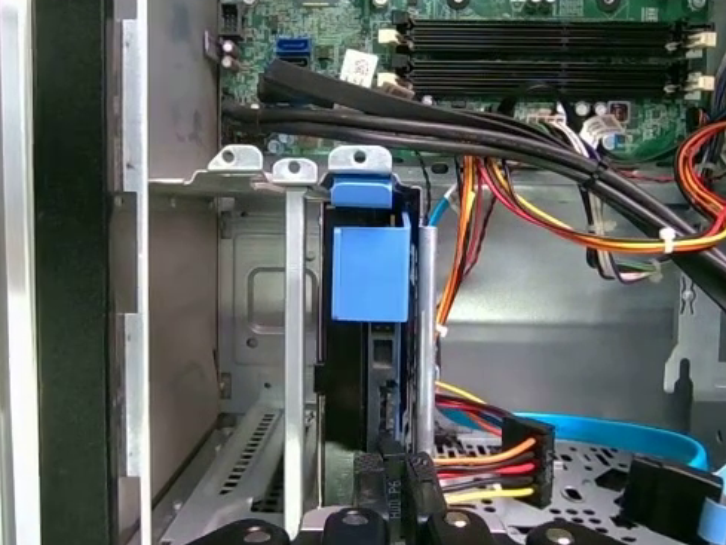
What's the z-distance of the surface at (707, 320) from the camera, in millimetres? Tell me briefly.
The range from the camera to the surface at (707, 320) is 258 millimetres.

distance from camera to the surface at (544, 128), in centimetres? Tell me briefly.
Relative to the camera, the surface at (544, 128) sits at a depth of 26.8 centimetres.

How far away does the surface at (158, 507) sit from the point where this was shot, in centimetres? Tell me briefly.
The z-distance from the camera to the surface at (158, 507) is 20.7 centimetres.

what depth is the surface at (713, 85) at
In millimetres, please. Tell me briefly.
The depth of the surface at (713, 85) is 273 millimetres.

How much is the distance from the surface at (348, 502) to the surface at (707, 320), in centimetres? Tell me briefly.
As the crow flies, the surface at (348, 502) to the surface at (707, 320) is 18.3 centimetres.

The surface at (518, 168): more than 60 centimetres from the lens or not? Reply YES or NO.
NO

